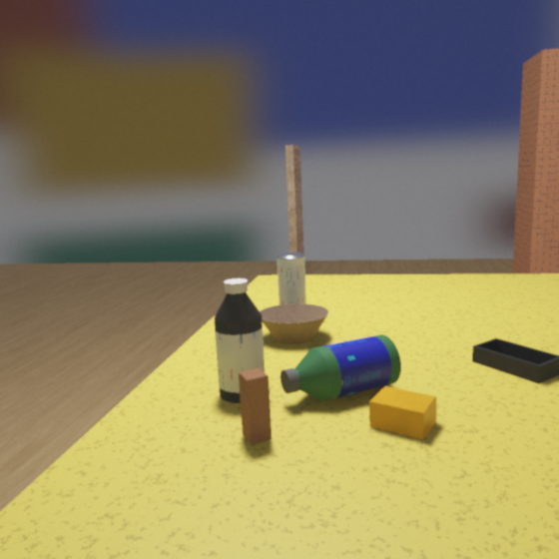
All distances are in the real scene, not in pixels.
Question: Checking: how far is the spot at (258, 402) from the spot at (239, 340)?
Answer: 111 mm.

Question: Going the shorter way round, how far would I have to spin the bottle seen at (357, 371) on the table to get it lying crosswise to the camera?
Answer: 24 degrees.

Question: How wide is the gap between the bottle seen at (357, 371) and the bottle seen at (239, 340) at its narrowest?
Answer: 31 mm.

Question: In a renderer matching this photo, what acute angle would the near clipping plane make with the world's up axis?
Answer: 12 degrees.

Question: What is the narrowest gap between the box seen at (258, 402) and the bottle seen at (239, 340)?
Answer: 76 mm.

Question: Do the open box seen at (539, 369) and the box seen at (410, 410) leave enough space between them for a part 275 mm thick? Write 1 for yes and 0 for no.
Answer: 0

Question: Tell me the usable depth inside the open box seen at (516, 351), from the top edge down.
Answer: 21 mm.

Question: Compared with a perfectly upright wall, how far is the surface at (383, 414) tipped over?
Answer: 0 degrees.

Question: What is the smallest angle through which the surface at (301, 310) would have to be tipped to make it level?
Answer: 58 degrees.

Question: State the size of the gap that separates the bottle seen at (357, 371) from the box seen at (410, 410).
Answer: 34 mm.

